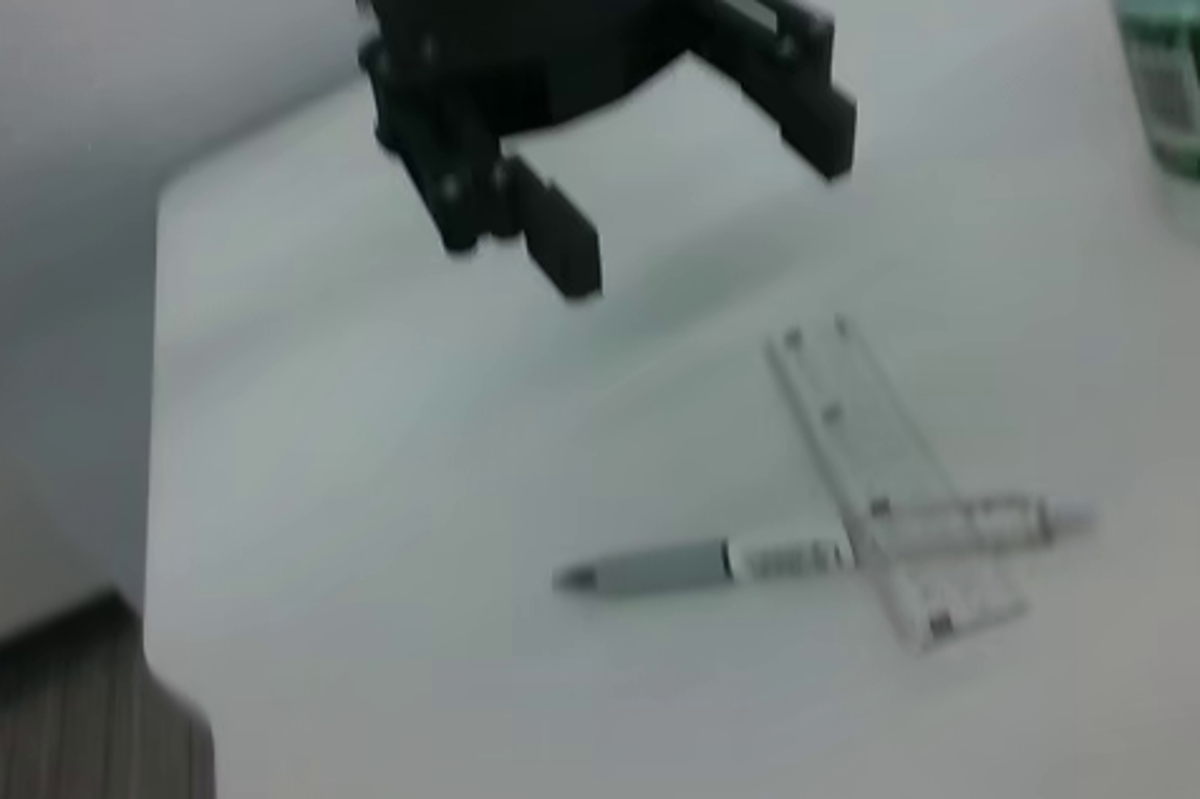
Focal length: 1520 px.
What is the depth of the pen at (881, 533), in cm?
42.0
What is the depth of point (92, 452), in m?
0.889
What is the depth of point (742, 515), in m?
0.437
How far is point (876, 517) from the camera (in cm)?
41.1
